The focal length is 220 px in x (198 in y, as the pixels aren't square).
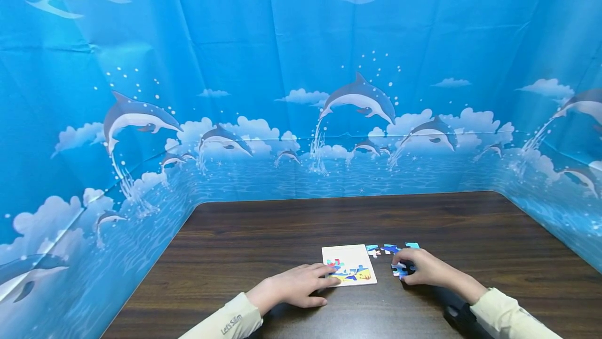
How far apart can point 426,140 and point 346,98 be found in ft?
0.858

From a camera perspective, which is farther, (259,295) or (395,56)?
(395,56)

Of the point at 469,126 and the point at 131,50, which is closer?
the point at 131,50

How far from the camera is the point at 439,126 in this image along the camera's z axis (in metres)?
0.593

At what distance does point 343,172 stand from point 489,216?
0.413 meters

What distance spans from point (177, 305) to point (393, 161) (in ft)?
2.163

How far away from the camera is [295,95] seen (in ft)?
1.848

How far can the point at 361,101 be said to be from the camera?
1.861ft

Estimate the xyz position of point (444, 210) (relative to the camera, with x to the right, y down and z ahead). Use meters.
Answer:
(0.395, 0.133, 0.645)

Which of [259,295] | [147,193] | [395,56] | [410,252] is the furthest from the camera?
[147,193]

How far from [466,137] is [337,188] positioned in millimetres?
396

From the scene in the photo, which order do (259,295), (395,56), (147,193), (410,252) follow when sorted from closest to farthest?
(259,295), (410,252), (395,56), (147,193)

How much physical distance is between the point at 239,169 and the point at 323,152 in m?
0.269

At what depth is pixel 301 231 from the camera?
0.627m

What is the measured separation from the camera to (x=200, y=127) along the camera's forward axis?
629 mm

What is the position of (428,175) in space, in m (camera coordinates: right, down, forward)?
(0.369, 0.021, 0.683)

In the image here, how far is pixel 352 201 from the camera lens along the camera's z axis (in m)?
0.727

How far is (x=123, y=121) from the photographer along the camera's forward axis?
1.698 ft

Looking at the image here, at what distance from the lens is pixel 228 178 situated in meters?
0.721

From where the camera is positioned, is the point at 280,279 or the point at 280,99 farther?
the point at 280,99

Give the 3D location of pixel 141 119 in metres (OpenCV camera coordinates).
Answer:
(-0.410, -0.136, 0.549)

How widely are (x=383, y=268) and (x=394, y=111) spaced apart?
1.395 feet

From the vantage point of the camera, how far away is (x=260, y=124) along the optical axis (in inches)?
24.23
